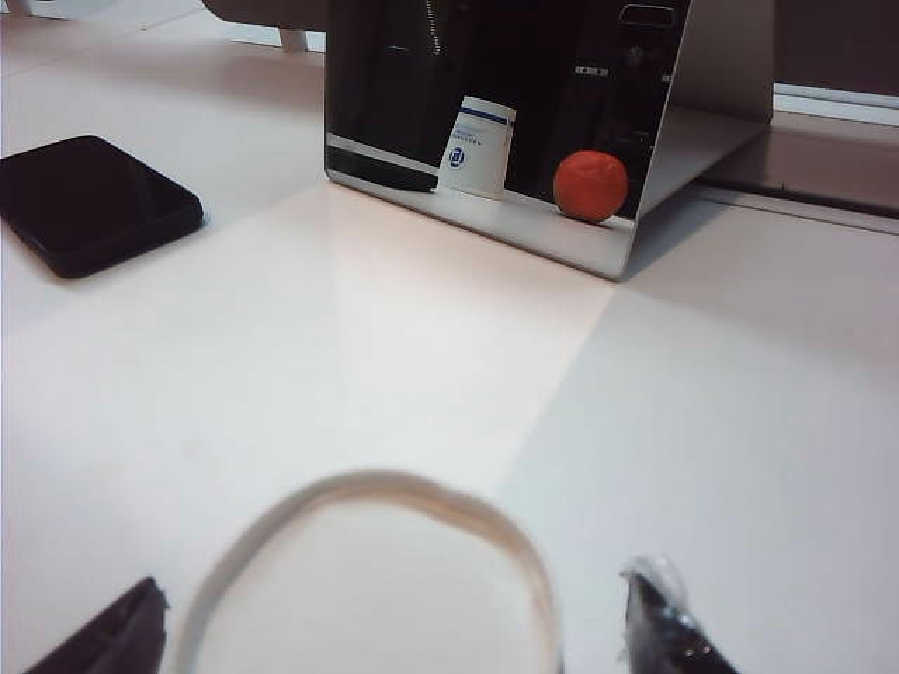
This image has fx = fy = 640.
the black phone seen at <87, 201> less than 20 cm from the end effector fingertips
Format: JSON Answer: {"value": false}
